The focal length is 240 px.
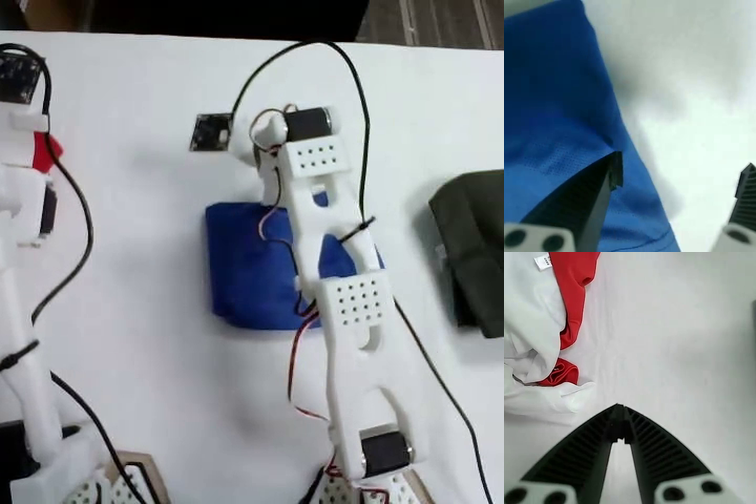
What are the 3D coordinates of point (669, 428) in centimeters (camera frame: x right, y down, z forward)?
(4.6, 5.9, 27.7)

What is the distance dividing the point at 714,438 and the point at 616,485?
0.130 m

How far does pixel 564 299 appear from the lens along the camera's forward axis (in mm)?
246

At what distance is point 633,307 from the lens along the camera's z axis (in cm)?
27.5

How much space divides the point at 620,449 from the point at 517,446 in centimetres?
13.1

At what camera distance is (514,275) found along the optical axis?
24.1 cm

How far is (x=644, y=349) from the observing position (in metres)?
0.276

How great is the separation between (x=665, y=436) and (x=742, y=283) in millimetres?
228

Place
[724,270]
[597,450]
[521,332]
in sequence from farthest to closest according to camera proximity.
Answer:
1. [724,270]
2. [521,332]
3. [597,450]

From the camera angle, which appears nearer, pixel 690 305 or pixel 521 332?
pixel 521 332

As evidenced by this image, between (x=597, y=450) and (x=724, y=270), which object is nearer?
(x=597, y=450)

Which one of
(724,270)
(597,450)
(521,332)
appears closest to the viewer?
(597,450)

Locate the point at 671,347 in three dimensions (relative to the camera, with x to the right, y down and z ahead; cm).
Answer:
(4.8, -3.5, 27.2)

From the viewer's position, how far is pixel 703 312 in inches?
10.46

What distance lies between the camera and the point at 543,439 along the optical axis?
0.979 ft

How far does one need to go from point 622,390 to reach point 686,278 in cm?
14.7

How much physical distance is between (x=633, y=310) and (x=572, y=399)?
0.122 meters

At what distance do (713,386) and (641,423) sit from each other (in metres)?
0.174

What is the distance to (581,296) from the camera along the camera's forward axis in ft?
0.836

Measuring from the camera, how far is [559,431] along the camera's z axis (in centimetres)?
29.5

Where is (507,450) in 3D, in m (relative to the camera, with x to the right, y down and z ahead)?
(-0.155, 0.092, 0.306)

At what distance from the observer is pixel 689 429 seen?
0.274 m
